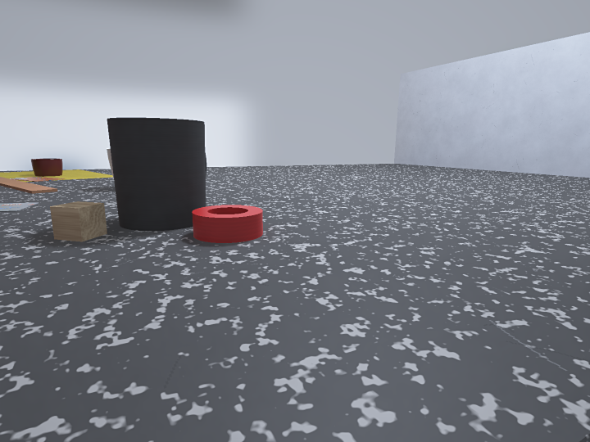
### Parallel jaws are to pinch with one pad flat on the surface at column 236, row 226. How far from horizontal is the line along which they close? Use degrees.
0

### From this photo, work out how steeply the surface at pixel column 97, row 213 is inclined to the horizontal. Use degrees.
90

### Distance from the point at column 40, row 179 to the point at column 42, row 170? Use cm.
7.7

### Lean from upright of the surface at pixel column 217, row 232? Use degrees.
0

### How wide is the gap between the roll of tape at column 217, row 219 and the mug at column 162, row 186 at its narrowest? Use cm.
1.5

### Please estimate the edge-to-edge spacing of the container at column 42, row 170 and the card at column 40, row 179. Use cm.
1.2

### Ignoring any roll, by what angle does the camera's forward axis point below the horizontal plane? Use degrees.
12

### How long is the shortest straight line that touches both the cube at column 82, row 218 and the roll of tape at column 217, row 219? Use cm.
6.8

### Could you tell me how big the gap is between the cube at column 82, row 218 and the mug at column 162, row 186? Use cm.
1.8

